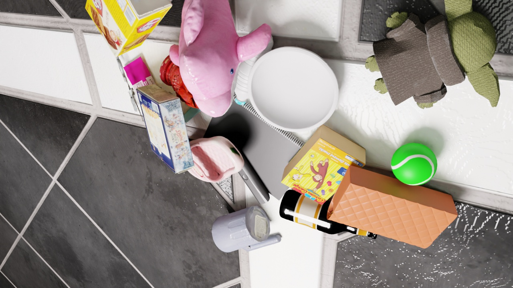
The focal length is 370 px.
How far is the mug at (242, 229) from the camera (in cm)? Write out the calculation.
Edge pixels: (212, 239), (269, 223)
True span: about 13.2 cm
Span in the image = sqrt((269 - 212)^2 + (239 - 223)^2) = 59 px
Distance = focal length * true span / span in the image = 370 * 13.2 / 59 = 82.8 cm
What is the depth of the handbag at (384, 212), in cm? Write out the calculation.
Edge pixels: (336, 191), (449, 225)
True span: about 19.7 cm
Span in the image = sqrt((449 - 336)^2 + (225 - 191)^2) = 118 px
Distance = focal length * true span / span in the image = 370 * 19.7 / 118 = 61.8 cm
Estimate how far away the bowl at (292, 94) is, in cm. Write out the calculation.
Edge pixels: (247, 89), (338, 89)
True span: about 15.0 cm
Span in the image = 338 - 247 = 91 px
Distance = focal length * true span / span in the image = 370 * 15.0 / 91 = 61.0 cm
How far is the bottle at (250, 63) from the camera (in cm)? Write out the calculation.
Edge pixels: (271, 35), (239, 105)
True span: about 13.2 cm
Span in the image = sqrt((271 - 239)^2 + (105 - 35)^2) = 77 px
Distance = focal length * true span / span in the image = 370 * 13.2 / 77 = 63.4 cm
